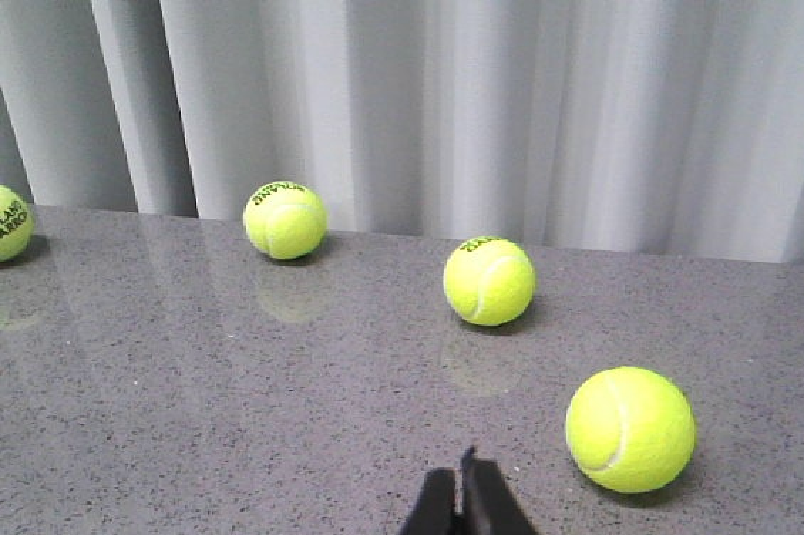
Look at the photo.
Measured across, the tennis ball located at (631, 423) comes to 0.067 m.
The tennis ball located at (631, 423) is at a depth of 0.353 m.
